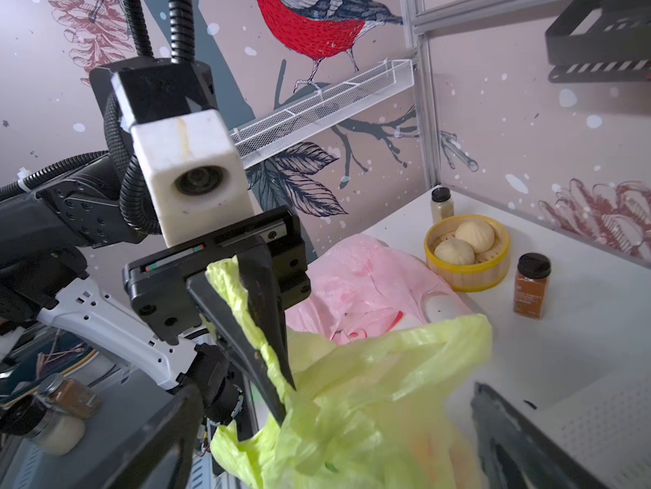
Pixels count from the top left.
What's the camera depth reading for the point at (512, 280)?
~528mm
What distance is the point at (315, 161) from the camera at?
~747mm
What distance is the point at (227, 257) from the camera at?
~158mm
